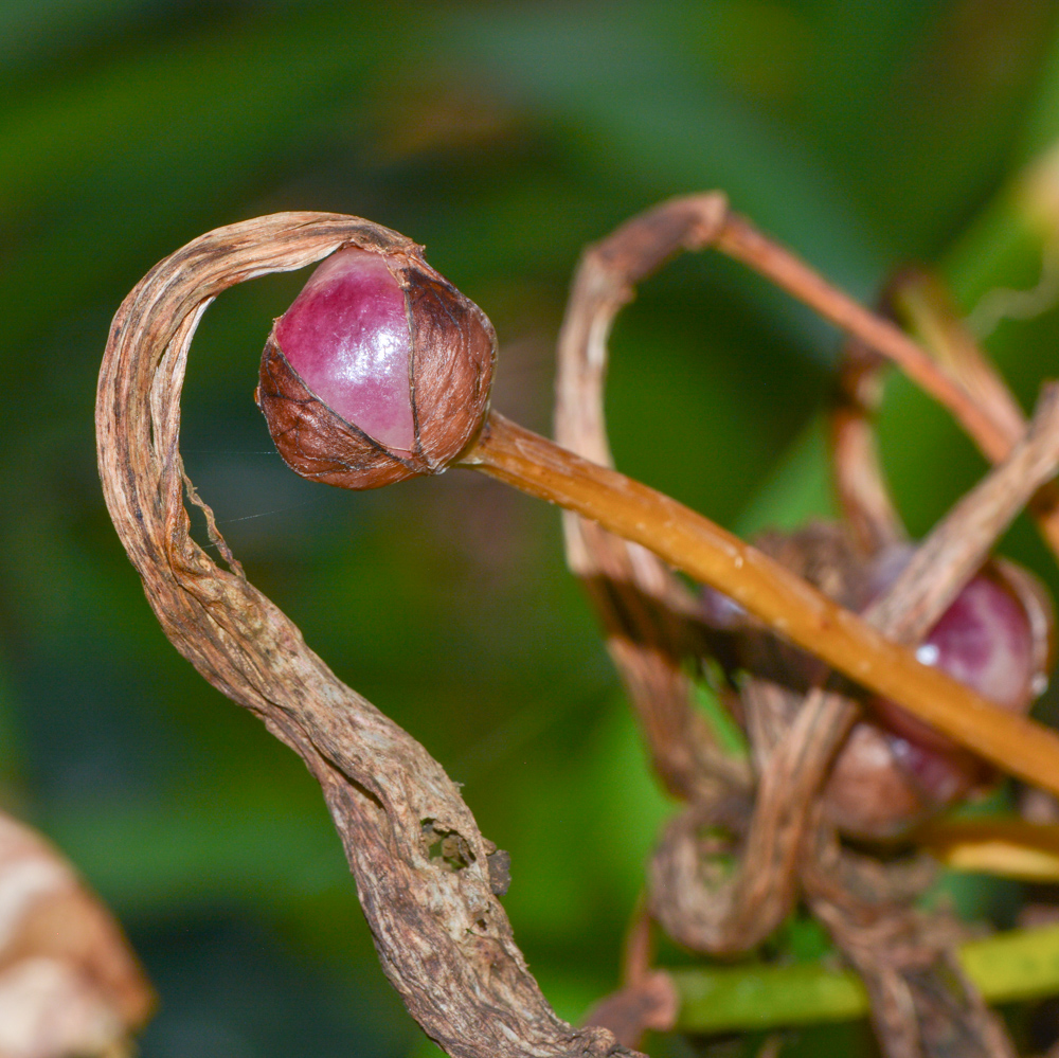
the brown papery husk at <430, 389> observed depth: 8 cm.
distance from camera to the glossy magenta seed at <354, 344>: 8 cm.
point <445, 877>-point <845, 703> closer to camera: Point <445, 877>.
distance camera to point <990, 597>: 12 cm.
